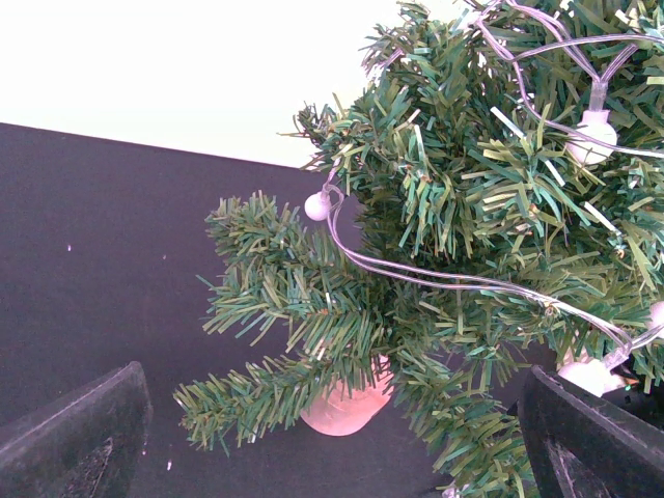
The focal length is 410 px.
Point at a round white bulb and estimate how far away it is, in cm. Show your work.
Pixel: (316, 206)
Endpoints: (317, 192), (317, 220)
Apparent size = 220 − 192 = 28 px
Real size ≈ 1.6 cm
Distance = focal length × real size ÷ apparent size = 410 × 1.6 ÷ 28 = 23.4 cm
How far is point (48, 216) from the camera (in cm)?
41.2
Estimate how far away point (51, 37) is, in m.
0.443
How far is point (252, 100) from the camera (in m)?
0.559
